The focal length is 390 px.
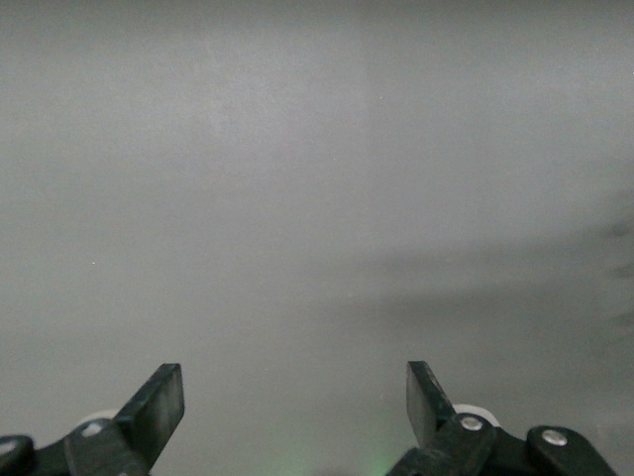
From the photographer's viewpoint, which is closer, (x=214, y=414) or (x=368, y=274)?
(x=368, y=274)

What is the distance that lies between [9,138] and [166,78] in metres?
0.25

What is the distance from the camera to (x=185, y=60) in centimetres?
52.9

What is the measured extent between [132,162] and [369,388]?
506 millimetres

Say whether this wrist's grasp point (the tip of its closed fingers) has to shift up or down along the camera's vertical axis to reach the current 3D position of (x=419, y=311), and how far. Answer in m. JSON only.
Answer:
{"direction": "down", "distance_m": 0.046}

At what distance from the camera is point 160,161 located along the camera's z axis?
1.830 ft

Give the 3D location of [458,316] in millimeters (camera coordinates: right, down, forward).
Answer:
(215, 116, 597)

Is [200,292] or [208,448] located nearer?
[200,292]

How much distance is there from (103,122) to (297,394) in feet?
1.67

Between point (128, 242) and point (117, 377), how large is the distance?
0.23m

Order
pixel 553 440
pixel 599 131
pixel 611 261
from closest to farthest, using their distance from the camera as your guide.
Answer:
pixel 553 440 → pixel 599 131 → pixel 611 261

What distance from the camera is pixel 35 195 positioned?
22.48 inches

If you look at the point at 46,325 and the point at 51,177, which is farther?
the point at 46,325

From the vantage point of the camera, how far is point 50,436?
65.2 cm

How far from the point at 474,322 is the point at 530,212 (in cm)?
18.7

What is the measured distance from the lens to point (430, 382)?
5.08 inches

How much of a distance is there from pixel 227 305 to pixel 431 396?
20.31 inches

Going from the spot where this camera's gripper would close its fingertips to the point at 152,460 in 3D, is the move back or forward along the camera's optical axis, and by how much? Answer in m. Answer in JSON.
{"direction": "back", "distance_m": 0.040}

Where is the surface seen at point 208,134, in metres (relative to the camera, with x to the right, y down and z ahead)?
(-0.160, -0.155, 0.549)

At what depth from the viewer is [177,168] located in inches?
22.02

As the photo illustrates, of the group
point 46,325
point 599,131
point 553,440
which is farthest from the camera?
point 46,325

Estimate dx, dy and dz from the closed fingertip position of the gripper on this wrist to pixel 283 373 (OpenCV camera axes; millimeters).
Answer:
(-48, 150, 458)

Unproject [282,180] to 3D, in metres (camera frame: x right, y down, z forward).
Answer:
(-0.054, -0.089, 0.560)

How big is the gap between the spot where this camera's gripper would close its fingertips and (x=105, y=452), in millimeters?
83

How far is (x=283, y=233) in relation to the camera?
57.6cm

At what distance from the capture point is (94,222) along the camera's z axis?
57.8cm

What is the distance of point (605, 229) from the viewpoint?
0.56 meters
